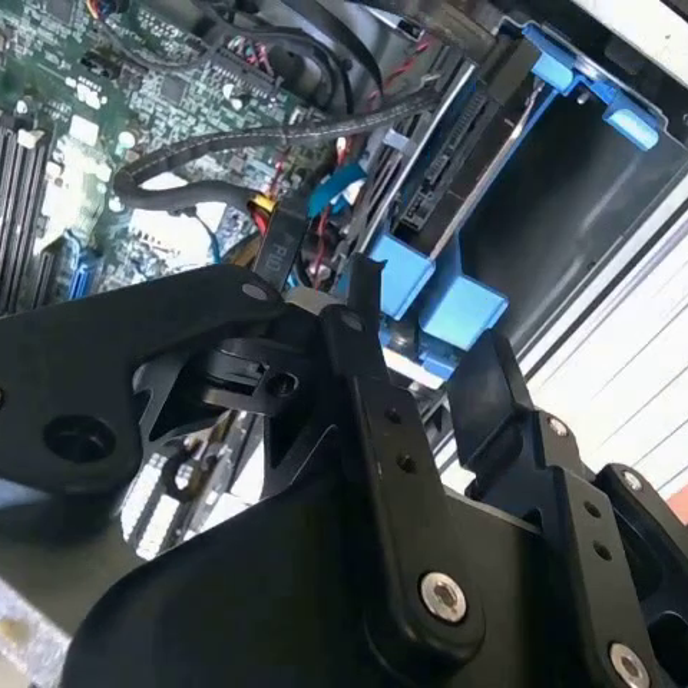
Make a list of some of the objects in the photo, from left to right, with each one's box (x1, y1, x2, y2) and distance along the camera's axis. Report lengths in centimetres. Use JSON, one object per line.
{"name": "black sleeved cable", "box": [97, 17, 224, 73], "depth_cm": 28.3}
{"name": "black sleeved cable", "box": [113, 86, 440, 212], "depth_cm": 15.7}
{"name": "black sleeved cable", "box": [192, 0, 355, 113], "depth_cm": 27.3}

